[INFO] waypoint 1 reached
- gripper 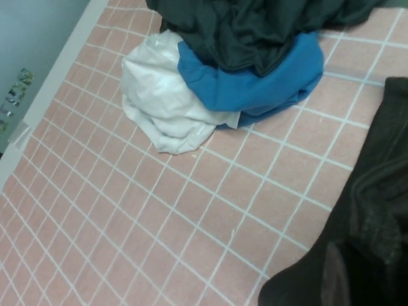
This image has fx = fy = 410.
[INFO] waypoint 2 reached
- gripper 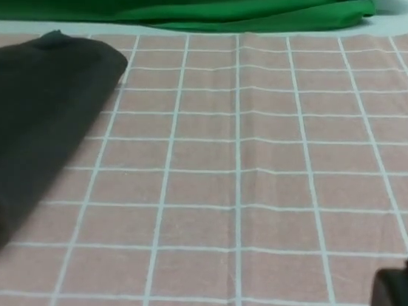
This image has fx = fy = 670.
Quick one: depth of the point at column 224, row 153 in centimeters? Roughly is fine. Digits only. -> 47
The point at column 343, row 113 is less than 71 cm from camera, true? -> Yes.
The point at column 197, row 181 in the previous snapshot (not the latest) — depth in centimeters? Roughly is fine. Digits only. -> 45
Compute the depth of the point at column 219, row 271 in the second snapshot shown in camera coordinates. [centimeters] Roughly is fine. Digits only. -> 37
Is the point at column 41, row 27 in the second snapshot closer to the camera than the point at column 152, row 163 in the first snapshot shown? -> No.
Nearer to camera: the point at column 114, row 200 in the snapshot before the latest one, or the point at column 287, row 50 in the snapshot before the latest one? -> point at column 287, row 50 in the snapshot before the latest one
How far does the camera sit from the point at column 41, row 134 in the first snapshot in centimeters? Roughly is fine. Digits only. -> 76
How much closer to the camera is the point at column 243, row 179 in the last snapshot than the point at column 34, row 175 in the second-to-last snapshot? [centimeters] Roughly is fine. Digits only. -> 27
